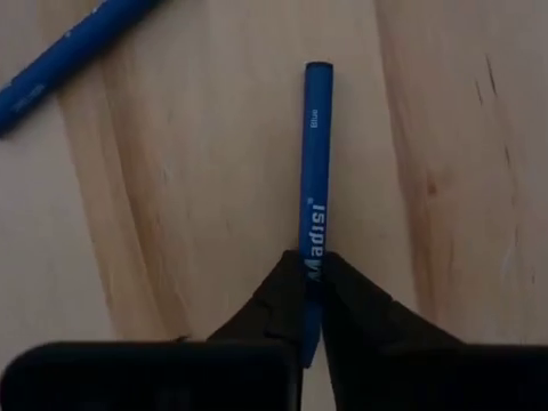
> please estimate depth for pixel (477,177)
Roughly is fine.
~11 cm.
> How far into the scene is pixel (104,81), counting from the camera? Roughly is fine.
~10 cm.
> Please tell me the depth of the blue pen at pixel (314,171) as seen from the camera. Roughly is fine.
~9 cm.
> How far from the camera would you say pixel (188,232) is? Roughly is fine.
~11 cm.
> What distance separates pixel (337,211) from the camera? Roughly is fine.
~11 cm.
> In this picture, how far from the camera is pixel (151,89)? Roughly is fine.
~10 cm.
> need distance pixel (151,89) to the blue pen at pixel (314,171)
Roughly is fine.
~5 cm.
